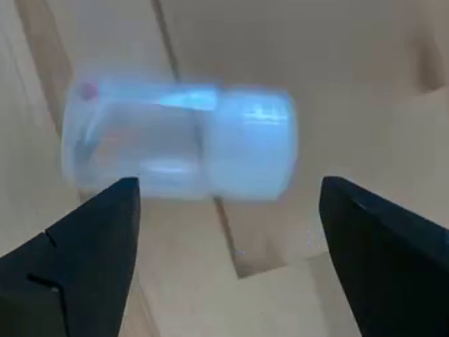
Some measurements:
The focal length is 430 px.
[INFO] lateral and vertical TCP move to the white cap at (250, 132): right 0.006 metres and up 0.003 metres
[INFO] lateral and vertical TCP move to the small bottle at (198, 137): left 0.012 metres and up 0.002 metres
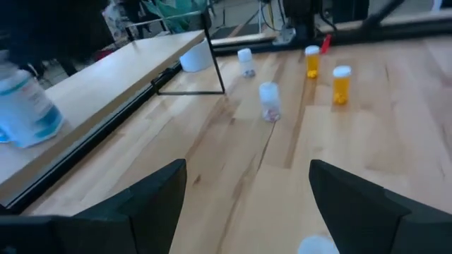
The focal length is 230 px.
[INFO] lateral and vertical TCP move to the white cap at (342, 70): right 0.174 metres and up 0.019 metres
